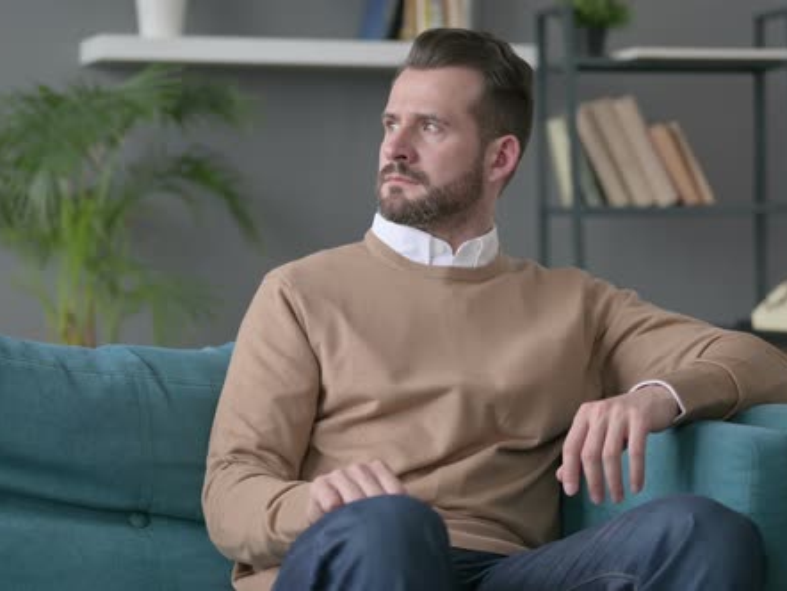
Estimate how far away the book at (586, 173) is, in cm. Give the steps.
Endpoints: (553, 116), (591, 205)
Actual size ~ 24.2 cm
Size in the image = sqrt((591 - 553)**2 + (205 - 116)**2) = 97 px
Focal length ~ 1670 px
Distance from the camera = focal length * actual size / size in the image = 1670 * 24.2 / 97 = 416.6 cm
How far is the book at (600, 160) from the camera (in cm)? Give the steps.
Endpoints: (579, 106), (623, 207)
Actual size ~ 27.1 cm
Size in the image = sqrt((623 - 579)**2 + (207 - 106)**2) = 110 px
Distance from the camera = focal length * actual size / size in the image = 1670 * 27.1 / 110 = 411.4 cm
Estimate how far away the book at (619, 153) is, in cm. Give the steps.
Endpoints: (597, 99), (648, 206)
Actual size ~ 29.2 cm
Size in the image = sqrt((648 - 597)**2 + (206 - 99)**2) = 119 px
Distance from the camera = focal length * actual size / size in the image = 1670 * 29.2 / 119 = 409.8 cm
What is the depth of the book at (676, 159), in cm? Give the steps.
Endpoints: (654, 123), (696, 205)
Actual size ~ 22.8 cm
Size in the image = sqrt((696 - 654)**2 + (205 - 123)**2) = 92 px
Distance from the camera = focal length * actual size / size in the image = 1670 * 22.8 / 92 = 413.9 cm
